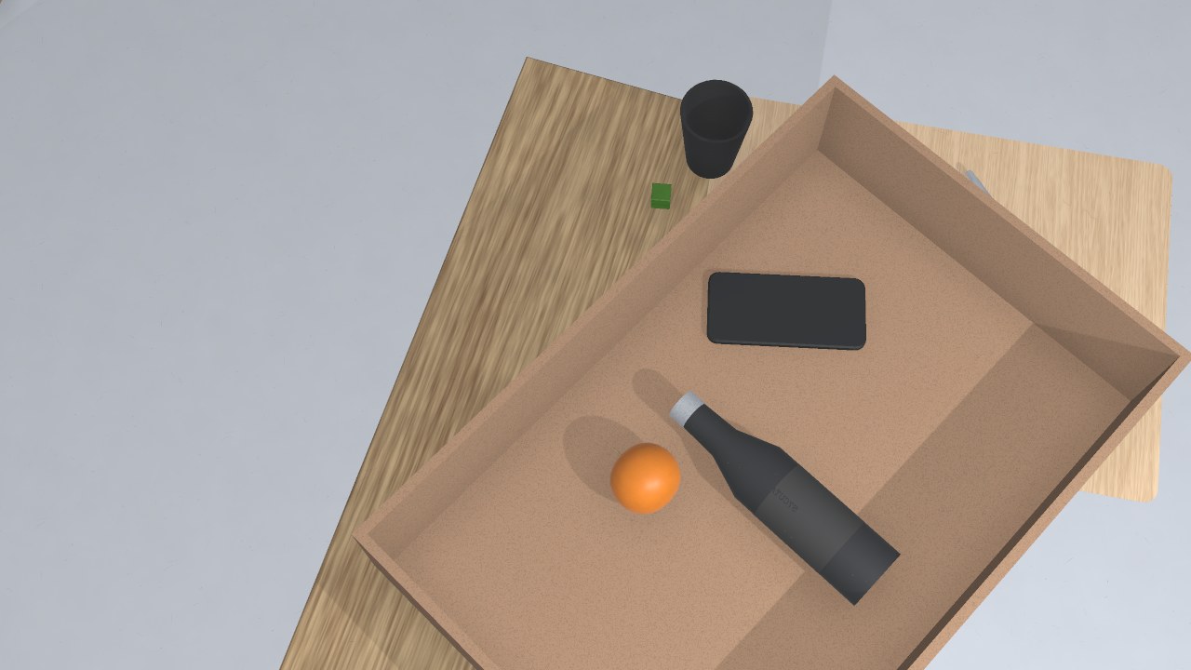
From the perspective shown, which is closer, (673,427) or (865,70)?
(673,427)

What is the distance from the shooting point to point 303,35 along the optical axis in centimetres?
230.7

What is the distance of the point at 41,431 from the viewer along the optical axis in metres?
2.05

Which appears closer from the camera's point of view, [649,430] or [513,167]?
[649,430]

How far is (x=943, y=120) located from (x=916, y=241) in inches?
38.71

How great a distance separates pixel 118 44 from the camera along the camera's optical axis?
7.560 ft

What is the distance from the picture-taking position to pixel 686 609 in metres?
1.20

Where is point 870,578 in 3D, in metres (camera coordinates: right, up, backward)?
(0.231, -0.204, -1.146)

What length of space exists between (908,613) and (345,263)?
122.0 cm

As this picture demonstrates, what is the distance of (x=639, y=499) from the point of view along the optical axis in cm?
118.0

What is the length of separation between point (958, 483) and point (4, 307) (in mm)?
1547

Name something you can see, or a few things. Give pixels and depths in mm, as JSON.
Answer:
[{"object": "cube", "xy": [661, 195], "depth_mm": 1328}, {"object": "bottle", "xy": [791, 502], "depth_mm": 1169}]

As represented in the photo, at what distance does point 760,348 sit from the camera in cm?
128.5

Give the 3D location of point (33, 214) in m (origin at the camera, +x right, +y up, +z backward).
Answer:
(-0.902, 0.193, -2.187)

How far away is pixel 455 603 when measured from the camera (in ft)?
3.93

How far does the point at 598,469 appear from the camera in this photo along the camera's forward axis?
4.077ft

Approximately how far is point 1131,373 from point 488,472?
0.59 m

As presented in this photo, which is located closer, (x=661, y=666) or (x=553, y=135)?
(x=661, y=666)
